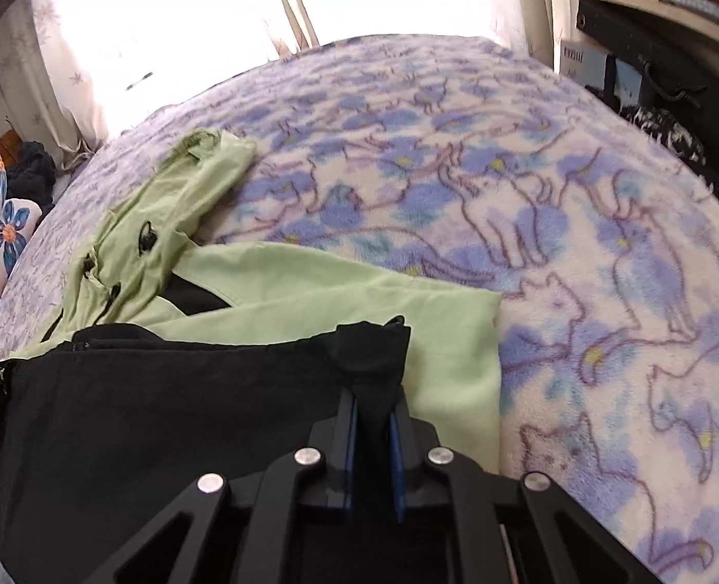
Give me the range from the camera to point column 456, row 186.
9.1 inches
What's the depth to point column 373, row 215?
9.1 inches
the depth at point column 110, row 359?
5.7 inches
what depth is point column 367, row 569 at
3.5 inches
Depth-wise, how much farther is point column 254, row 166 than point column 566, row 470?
8.9 inches
